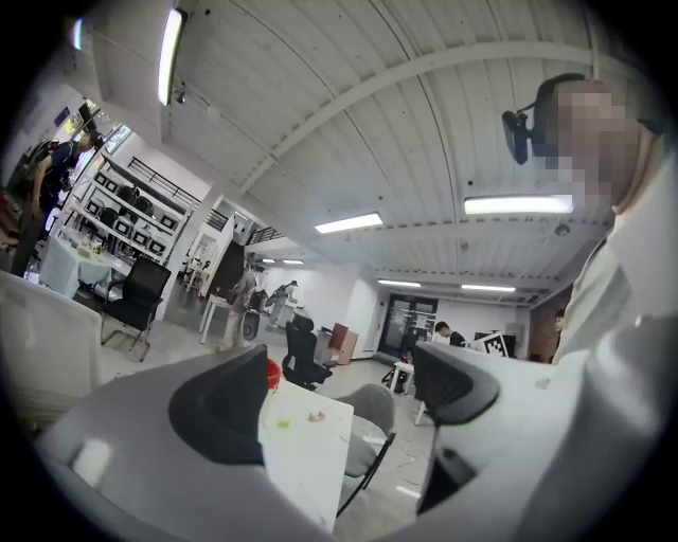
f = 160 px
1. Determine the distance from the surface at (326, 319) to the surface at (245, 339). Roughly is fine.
approximately 8ft
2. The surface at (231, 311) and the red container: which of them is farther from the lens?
the surface at (231, 311)
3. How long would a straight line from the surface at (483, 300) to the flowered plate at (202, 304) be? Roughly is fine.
flowered plate not visible
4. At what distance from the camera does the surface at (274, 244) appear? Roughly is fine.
approximately 18ft
